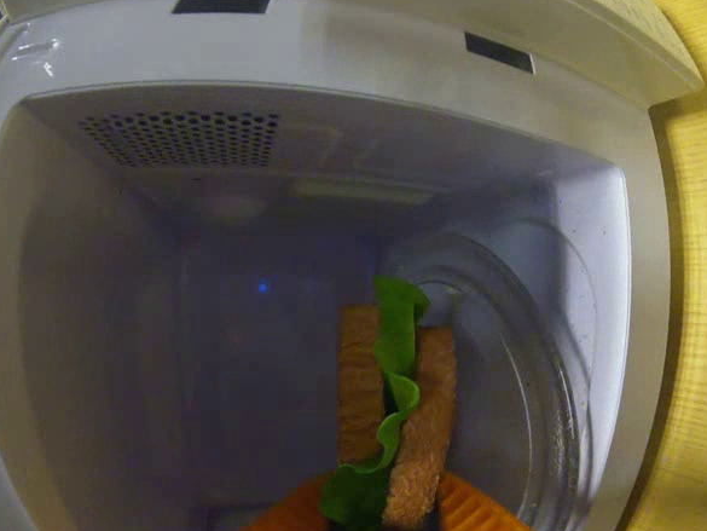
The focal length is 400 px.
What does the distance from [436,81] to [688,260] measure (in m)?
0.134

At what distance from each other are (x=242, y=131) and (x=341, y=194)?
0.079 meters

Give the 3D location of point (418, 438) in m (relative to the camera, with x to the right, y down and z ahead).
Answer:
(0.019, 0.059, 0.105)

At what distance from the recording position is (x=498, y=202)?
0.531 ft

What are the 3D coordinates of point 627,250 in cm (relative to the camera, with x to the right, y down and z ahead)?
(9.4, -0.9, 10.9)

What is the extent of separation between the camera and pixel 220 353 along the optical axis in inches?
11.37

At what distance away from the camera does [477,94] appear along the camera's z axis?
8.6 cm

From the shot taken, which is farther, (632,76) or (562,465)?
(562,465)

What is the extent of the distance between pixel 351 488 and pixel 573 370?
97 mm

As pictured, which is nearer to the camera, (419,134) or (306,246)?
(419,134)

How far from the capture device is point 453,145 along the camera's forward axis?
4.22 inches

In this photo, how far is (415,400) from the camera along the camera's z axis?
11.0 cm

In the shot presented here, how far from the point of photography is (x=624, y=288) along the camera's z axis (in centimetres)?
11.0

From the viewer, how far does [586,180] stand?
117 millimetres

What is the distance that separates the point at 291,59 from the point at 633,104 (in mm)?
121

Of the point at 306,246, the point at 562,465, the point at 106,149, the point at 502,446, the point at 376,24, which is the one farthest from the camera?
the point at 306,246

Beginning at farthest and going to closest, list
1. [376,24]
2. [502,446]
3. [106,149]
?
[502,446] → [106,149] → [376,24]

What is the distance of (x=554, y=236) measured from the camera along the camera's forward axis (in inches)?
5.32

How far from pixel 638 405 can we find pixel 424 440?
0.089 m

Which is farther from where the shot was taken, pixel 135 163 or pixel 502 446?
pixel 502 446

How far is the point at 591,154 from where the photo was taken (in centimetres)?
9.9

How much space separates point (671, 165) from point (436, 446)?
0.164 meters

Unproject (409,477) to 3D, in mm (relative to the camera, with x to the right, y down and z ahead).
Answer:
(16, 71, 98)
